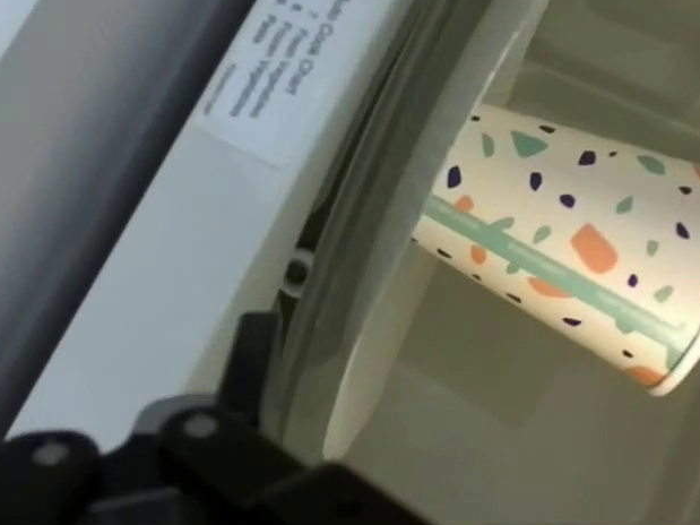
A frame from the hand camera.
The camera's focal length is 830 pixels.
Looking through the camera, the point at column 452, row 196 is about 30.0cm away.
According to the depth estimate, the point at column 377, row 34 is 19.9cm from the camera.
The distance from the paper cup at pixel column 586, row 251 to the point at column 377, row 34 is 12.5cm.
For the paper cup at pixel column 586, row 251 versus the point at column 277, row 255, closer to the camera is the point at column 277, row 255.
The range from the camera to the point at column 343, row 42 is 19.4cm.
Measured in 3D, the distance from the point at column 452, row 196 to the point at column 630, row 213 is 6.1cm.
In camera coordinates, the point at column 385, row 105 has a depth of 22.1cm.
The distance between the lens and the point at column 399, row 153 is 23.7cm.
